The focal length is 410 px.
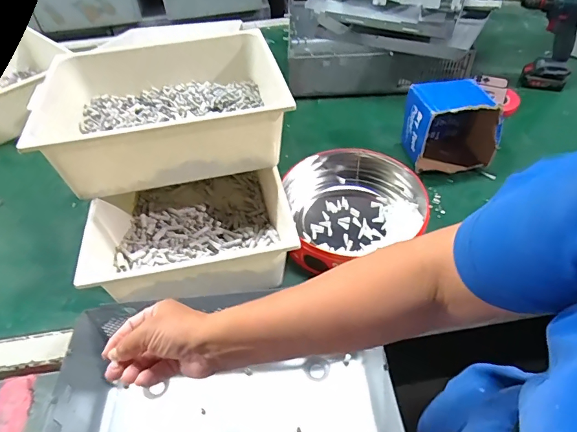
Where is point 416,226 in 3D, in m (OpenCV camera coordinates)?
(0.212, 0.017, 0.683)

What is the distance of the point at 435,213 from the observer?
70.5cm

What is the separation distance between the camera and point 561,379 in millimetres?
203

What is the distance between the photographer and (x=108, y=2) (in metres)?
1.154

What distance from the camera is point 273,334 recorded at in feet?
1.103

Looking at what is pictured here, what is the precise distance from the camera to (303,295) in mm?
338

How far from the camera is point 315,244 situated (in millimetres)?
678

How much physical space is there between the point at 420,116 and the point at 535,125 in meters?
0.358

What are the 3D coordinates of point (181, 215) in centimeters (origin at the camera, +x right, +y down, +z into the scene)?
(-18.4, -0.1, 71.0)

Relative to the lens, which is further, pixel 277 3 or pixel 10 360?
pixel 277 3

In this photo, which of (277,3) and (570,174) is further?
(277,3)

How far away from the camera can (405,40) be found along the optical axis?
84.2 cm

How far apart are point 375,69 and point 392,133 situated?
161mm

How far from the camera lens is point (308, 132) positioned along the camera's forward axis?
883 mm

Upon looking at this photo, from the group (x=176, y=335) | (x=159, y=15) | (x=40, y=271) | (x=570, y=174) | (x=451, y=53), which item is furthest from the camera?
(x=159, y=15)

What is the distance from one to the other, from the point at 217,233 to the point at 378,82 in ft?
1.783

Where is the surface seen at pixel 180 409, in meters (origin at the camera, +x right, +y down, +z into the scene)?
(-0.127, 0.227, 0.485)

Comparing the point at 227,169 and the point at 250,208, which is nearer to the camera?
the point at 227,169

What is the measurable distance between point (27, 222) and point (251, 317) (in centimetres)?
56.3

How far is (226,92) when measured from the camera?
2.400 feet

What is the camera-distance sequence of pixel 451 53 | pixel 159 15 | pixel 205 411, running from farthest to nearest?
1. pixel 159 15
2. pixel 451 53
3. pixel 205 411

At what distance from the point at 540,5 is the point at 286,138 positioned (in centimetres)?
60.5

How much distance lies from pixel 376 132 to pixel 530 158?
0.303 meters
